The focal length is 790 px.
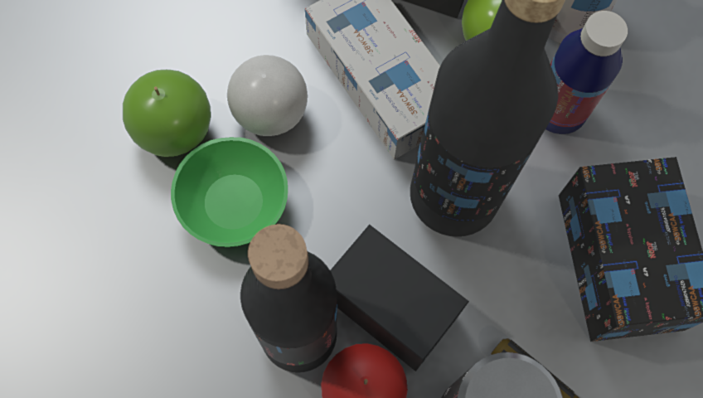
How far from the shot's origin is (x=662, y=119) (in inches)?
27.12

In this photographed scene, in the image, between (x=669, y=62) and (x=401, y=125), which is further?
(x=669, y=62)

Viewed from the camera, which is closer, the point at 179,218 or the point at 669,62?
the point at 179,218

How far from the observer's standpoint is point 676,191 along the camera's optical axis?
1.957 ft

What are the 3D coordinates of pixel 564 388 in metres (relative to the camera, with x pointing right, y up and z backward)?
(0.159, -0.141, -0.588)

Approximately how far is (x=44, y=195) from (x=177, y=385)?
0.197 metres

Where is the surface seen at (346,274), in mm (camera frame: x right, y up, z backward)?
(-3, -55, -577)

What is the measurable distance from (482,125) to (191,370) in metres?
0.303

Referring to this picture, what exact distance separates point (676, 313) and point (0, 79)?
58.6cm

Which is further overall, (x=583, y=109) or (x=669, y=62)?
(x=669, y=62)

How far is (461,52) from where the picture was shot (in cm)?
46.8

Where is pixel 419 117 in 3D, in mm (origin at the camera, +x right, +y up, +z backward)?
(55, 66, -639)

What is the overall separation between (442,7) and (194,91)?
0.240m

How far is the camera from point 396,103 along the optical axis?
643 millimetres

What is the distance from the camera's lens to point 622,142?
0.681m

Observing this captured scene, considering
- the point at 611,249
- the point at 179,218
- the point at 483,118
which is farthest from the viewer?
the point at 179,218

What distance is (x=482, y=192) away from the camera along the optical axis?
55.2cm

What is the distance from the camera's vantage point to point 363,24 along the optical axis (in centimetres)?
66.8

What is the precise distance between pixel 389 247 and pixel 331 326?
0.093 metres

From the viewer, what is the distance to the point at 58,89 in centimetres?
69.0

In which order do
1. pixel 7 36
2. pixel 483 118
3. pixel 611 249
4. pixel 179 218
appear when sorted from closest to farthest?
pixel 483 118
pixel 611 249
pixel 179 218
pixel 7 36

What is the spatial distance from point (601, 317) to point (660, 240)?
7.2 cm

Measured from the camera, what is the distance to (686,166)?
674mm
